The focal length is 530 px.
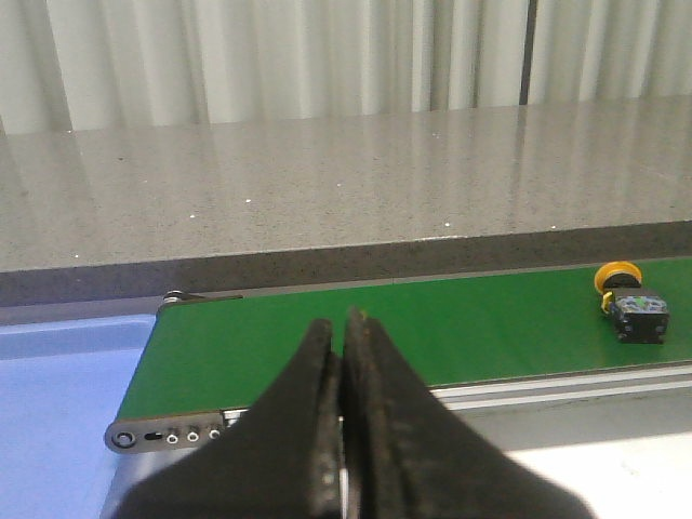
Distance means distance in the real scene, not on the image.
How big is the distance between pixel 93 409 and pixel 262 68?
2.639 feet

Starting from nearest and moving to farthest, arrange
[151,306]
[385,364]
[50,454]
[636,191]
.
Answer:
[385,364] < [50,454] < [151,306] < [636,191]

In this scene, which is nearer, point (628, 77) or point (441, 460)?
point (441, 460)

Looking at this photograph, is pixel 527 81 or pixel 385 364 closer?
pixel 385 364

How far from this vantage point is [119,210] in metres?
0.676

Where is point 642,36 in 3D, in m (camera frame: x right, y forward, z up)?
(0.625, 1.129, 0.421)

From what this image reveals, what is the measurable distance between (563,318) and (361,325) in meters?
0.391

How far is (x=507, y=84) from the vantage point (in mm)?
1160

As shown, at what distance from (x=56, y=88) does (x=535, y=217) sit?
0.991 m

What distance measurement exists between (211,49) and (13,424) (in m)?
0.796

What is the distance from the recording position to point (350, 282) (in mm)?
568

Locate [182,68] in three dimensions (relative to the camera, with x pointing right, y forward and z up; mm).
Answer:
(-336, 1088, 340)

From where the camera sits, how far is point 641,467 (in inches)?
15.74

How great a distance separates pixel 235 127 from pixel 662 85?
3.108 ft

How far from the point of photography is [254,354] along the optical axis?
1.417 ft

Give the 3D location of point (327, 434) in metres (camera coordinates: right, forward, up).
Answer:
(-0.003, 0.080, -0.030)

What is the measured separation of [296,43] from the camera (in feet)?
3.502

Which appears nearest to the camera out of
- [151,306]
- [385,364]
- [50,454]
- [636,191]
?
[385,364]

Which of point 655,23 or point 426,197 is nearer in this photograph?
point 426,197

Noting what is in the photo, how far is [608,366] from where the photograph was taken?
1.305 ft

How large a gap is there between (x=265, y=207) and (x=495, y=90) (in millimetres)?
717

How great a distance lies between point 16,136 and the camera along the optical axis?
108.8cm

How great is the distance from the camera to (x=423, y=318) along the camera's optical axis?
0.464 meters
